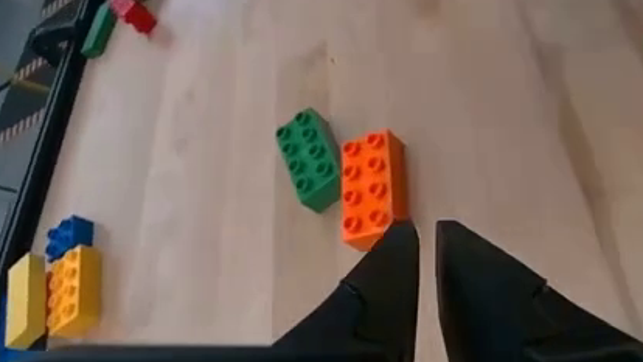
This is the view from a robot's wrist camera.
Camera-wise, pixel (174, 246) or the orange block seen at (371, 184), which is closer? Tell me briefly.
The orange block seen at (371, 184).
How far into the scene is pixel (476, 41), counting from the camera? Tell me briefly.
Estimated at 0.302 meters.
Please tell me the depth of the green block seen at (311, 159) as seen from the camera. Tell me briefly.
Around 0.316 meters.
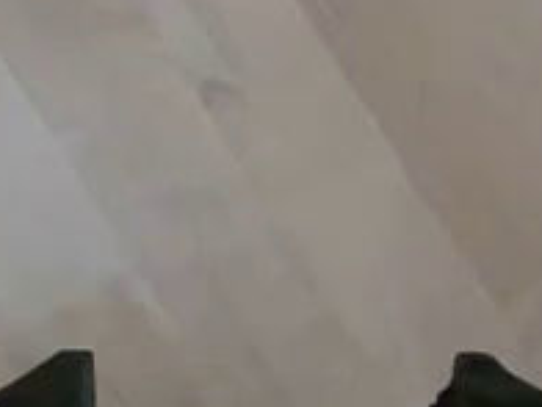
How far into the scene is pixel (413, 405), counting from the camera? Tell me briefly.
Estimated at 0.292 meters.
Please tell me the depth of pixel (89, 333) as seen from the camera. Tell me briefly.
Around 0.270 meters.
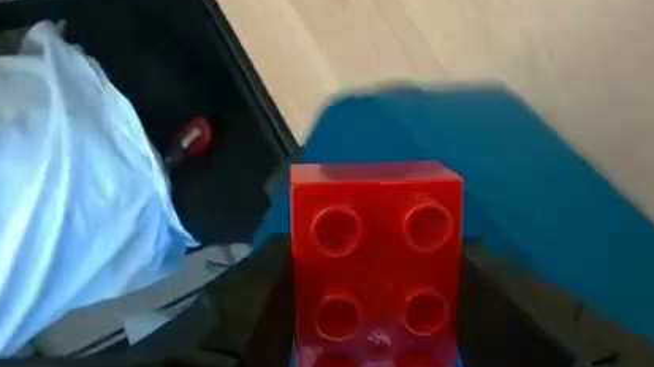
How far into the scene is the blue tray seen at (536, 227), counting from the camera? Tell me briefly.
Estimated at 0.119 meters.
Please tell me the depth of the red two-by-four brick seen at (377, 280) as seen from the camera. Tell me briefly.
Around 0.096 meters.
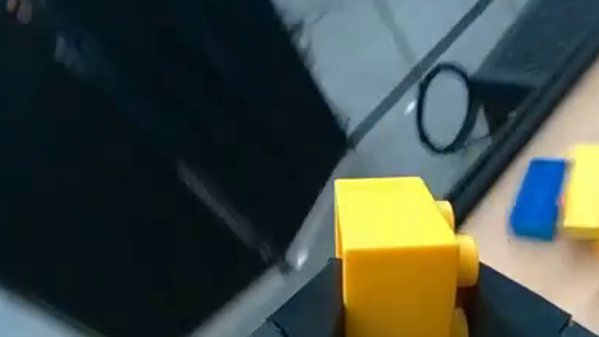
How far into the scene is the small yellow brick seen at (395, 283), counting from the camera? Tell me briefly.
Estimated at 0.082 meters.
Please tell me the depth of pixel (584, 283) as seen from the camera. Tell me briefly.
Around 0.306 meters.
